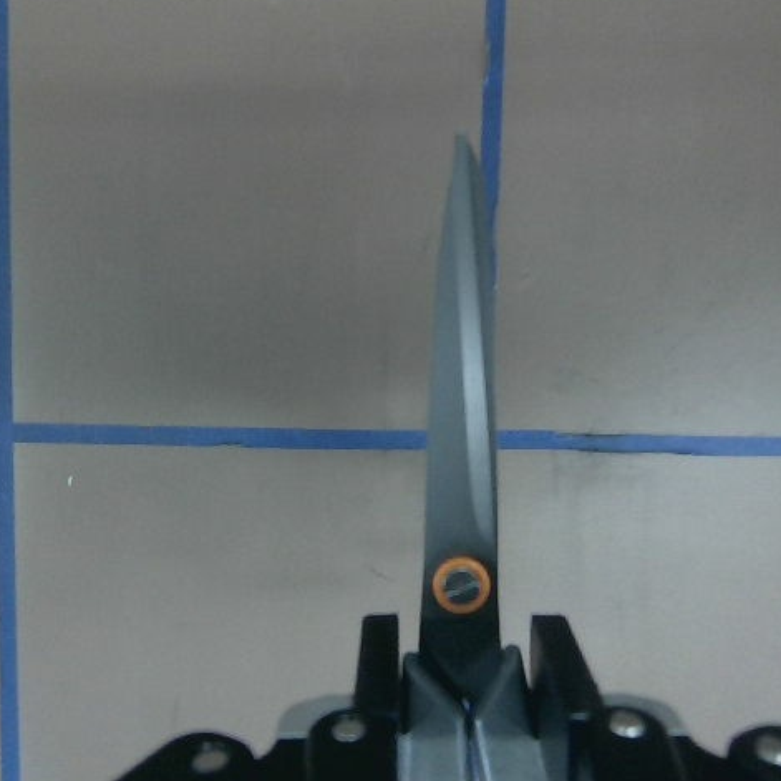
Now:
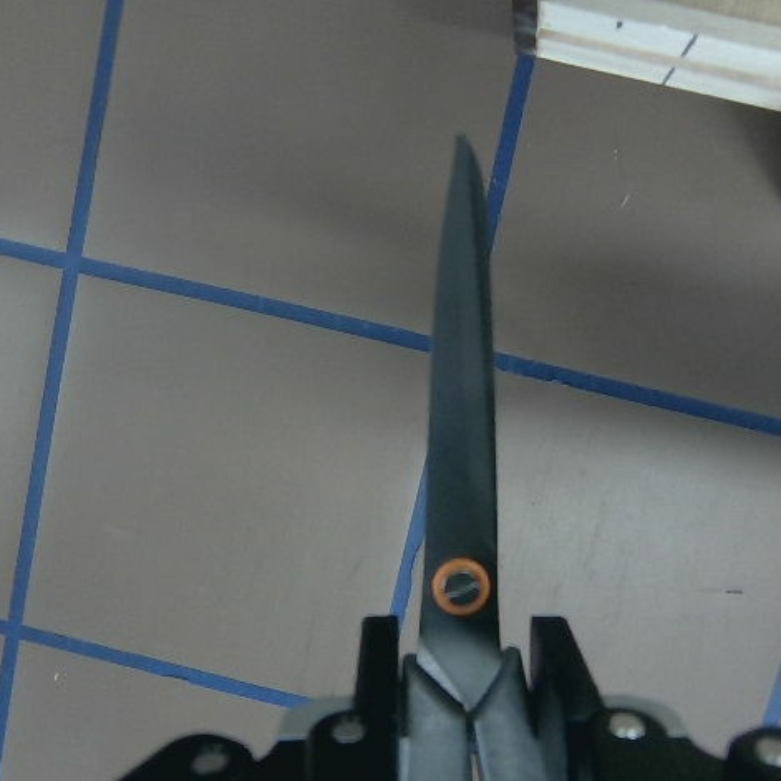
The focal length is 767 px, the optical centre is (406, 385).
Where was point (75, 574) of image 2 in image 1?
[70, 340]
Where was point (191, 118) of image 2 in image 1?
out of view
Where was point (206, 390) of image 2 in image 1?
[194, 61]
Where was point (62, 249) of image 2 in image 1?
out of view
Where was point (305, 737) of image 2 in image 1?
on the gripper
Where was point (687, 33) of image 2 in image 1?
out of view
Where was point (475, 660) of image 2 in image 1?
moved
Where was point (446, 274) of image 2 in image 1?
moved
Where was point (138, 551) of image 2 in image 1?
[146, 290]
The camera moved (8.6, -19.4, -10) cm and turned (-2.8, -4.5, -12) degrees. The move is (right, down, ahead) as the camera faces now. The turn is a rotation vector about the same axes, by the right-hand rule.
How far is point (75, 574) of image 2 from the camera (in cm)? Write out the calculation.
Same point in image 1: (70, 340)
Lens distortion: small
Without the rotation = (70, 340) rotated by (2.8, 4.5, 12) degrees = (157, 243)
Parallax in y = 243 − 574 = -331 px
Pixels from centre = 243 − 385 = -142 px
Depth = (focal length × move down − pixels from centre × move ahead) / parallax = (767 × (-19.4) − (-142) × (-10)) / (-331) = (-14879.8 − 1420) / (-331) = -16299.8 / (-331) = 49.2 cm
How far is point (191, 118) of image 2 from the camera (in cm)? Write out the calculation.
Same point in image 1: out of view, so can't triangulate
Estimated depth ≈ 45.0 cm
